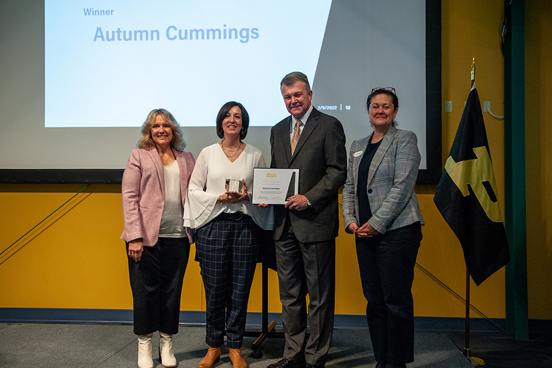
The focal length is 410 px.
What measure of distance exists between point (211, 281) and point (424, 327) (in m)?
1.82

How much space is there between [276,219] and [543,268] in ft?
7.14

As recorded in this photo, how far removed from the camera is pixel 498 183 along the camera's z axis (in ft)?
10.2

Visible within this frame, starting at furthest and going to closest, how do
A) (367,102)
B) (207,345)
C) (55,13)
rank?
(55,13)
(207,345)
(367,102)

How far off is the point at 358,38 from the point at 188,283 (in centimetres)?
237

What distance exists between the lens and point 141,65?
10.7 ft

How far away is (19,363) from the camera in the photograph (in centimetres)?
247

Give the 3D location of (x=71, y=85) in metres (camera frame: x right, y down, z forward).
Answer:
(-1.67, -0.80, 3.31)

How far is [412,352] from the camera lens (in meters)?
2.14

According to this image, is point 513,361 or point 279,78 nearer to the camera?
point 513,361

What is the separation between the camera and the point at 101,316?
338 cm

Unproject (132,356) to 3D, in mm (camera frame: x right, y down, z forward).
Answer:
(-918, 1108, 2610)

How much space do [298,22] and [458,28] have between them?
1227 mm

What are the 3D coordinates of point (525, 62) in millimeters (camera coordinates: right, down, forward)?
(1894, -920, 3089)

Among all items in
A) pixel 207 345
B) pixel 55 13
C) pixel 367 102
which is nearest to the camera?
pixel 367 102

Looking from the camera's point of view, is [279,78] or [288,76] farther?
[279,78]

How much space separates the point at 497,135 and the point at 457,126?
0.98 ft

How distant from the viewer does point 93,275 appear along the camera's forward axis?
3382 mm

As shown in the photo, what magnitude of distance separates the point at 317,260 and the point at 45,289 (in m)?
2.51

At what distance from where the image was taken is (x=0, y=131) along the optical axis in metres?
3.40

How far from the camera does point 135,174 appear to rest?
237cm

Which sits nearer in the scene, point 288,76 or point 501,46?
point 288,76

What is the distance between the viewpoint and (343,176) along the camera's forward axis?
226 cm
